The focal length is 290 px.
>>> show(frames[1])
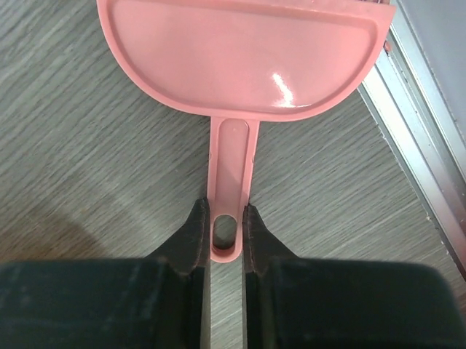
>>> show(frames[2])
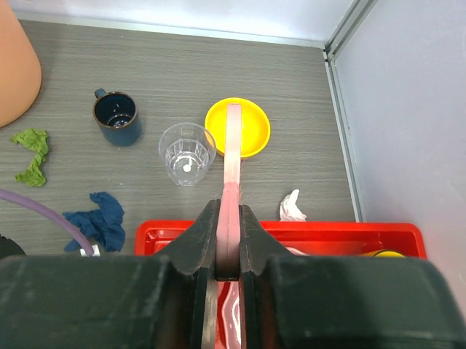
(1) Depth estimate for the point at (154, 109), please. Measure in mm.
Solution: 522 millimetres
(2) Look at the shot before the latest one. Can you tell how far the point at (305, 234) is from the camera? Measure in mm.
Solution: 161 millimetres
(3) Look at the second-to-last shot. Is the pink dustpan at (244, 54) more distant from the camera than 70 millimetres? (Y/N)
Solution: Y
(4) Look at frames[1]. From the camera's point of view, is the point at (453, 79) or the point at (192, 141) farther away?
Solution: the point at (453, 79)
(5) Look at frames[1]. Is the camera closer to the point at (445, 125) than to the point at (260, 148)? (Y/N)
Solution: N
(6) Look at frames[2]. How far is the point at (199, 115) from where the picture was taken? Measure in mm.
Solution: 535 millimetres
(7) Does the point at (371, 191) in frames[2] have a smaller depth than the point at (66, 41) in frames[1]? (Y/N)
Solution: N
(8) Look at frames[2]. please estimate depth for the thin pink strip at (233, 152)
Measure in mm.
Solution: 164 millimetres
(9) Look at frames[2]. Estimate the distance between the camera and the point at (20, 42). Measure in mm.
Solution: 412 millimetres
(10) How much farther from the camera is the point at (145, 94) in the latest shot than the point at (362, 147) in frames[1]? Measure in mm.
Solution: 385 millimetres
